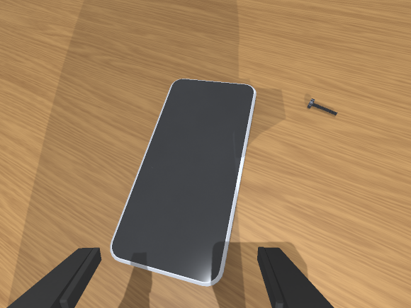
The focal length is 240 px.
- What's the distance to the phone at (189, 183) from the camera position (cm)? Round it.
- Depth: 16 cm.
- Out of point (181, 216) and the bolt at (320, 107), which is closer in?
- Pretty sure it's point (181, 216).
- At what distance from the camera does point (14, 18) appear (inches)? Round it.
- Close to 11 in.
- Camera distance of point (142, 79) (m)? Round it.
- 0.22 m from the camera.
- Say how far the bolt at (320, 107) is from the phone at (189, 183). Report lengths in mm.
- Around 111 mm.
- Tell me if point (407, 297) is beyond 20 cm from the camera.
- nope
